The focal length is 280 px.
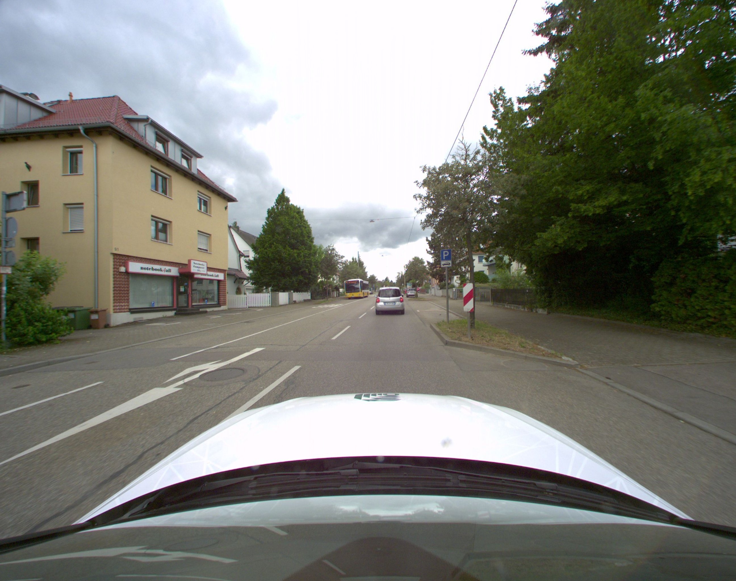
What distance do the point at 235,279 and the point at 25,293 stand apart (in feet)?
88.7

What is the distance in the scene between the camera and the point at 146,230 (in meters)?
15.1

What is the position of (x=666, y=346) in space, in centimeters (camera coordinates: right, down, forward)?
(617, 119, 579)

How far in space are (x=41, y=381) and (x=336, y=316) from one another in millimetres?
10641

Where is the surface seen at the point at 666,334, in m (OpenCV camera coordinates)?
(7.18, 1.11, 6.74)

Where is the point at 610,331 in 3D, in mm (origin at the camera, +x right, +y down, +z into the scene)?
(6472, 1155, 7517)

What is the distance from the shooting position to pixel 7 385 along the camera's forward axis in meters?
5.11

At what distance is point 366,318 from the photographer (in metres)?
13.6

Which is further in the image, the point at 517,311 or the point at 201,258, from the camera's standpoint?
the point at 201,258

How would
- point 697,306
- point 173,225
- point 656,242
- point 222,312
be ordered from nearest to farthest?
point 697,306
point 656,242
point 173,225
point 222,312

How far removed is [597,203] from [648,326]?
13.4ft

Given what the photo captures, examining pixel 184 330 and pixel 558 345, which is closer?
pixel 558 345

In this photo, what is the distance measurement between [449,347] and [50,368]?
9.36 metres

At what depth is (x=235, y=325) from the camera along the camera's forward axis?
1299cm

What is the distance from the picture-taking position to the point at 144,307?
15.2 m

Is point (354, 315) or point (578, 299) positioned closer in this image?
point (578, 299)

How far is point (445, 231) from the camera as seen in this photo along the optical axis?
879 centimetres

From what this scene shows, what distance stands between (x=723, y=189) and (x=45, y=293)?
57.0ft

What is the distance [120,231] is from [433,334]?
15840mm

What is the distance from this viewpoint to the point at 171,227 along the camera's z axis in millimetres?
16821

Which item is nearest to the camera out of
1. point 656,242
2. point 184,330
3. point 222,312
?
point 656,242

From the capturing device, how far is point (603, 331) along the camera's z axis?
25.1 ft

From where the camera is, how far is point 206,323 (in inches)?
541
